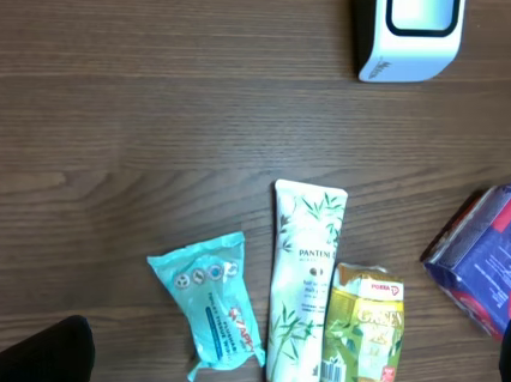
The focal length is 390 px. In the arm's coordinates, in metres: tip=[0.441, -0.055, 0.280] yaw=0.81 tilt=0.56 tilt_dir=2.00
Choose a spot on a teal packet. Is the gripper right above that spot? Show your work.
Teal packet: pixel (199, 271)
Going straight down, the gripper lands at: (223, 254)
Gap right in the picture ≈ -0.021 m
Gap up in the picture ≈ -0.014 m
Picture right, in the arm's axes = (cos(yaw), sin(yaw)) = (cos(0.81), sin(0.81)) = (0.689, 0.724)
Picture up, in the arm's axes = (-sin(yaw), cos(yaw)) = (-0.724, 0.689)
Move = gap right · picture right + gap up · picture up = -0.021 · (0.689, 0.724) + (-0.014) · (-0.724, 0.689) = (-0.004, -0.025) m
Target = tip + move = (0.441, -0.055) + (-0.004, -0.025) = (0.437, -0.080) m
Distance to move = √((-0.004)² + (-0.025)²) = 0.025 m
Lined up (within 0.02 m)? 0.025 ≥ 0.02, so no
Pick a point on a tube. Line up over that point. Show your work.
Tube: pixel (308, 204)
Going straight down, the gripper lands at: (223, 254)
Gap right in the picture ≈ 0.080 m
Gap up in the picture ≈ 0.047 m
Picture right, in the arm's axes = (cos(yaw), sin(yaw)) = (cos(0.81), sin(0.81)) = (0.689, 0.724)
Picture up, in the arm's axes = (-sin(yaw), cos(yaw)) = (-0.724, 0.689)
Move = gap right · picture right + gap up · picture up = 0.080 · (0.689, 0.724) + 0.047 · (-0.724, 0.689) = (0.021, 0.090) m
Target = tip + move = (0.441, -0.055) + (0.021, 0.090) = (0.462, 0.035) m
Distance to move = √(0.021² + 0.090²) = 0.092 m
Already lined up (within 0.02 m)? 0.092 ≥ 0.02, so no
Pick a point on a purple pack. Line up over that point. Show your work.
Purple pack: pixel (506, 265)
Going straight down, the gripper lands at: (223, 254)
Gap right in the picture ≈ 0.264 m
Gap up in the picture ≈ -0.011 m
Picture right, in the arm's axes = (cos(yaw), sin(yaw)) = (cos(0.81), sin(0.81)) = (0.689, 0.724)
Picture up, in the arm's axes = (-sin(yaw), cos(yaw)) = (-0.724, 0.689)
Move = gap right · picture right + gap up · picture up = 0.264 · (0.689, 0.724) + (-0.011) · (-0.724, 0.689) = (0.190, 0.184) m
Target = tip + move = (0.441, -0.055) + (0.190, 0.184) = (0.631, 0.129) m
Distance to move = √(0.190² + 0.184²) = 0.264 m
Already lined up (within 0.02 m)? 0.264 ≥ 0.02, so no
